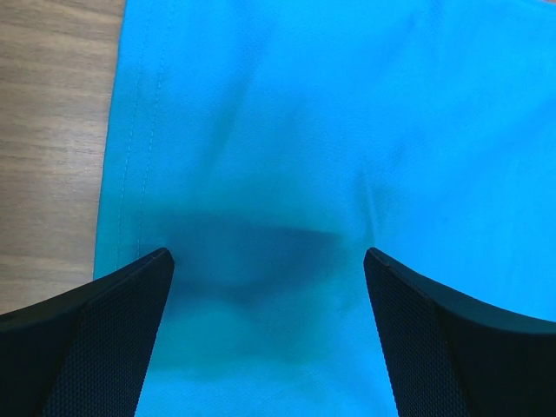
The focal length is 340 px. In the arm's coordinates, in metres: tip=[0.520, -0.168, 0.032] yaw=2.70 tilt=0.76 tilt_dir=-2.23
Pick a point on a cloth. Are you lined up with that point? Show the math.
Cloth: pixel (290, 136)
Spot straight below the gripper: (262, 249)
Gap right in the image ≈ 0.014 m
Gap up in the image ≈ 0.052 m
Image right, in the arm's axes = (cos(yaw), sin(yaw)) = (cos(2.70), sin(2.70)) = (-0.904, 0.427)
Image up, in the arm's axes = (-sin(yaw), cos(yaw)) = (-0.427, -0.904)
Move = gap right · image right + gap up · image up = 0.014 · (-0.904, 0.427) + 0.052 · (-0.427, -0.904) = (-0.035, -0.041) m
Goal = tip + move = (0.520, -0.168) + (-0.035, -0.041) = (0.485, -0.209) m
Length of the move = √((-0.035)² + (-0.041)²) = 0.054 m
Lined up (within 0.02 m)? 0.054 ≥ 0.02, so no
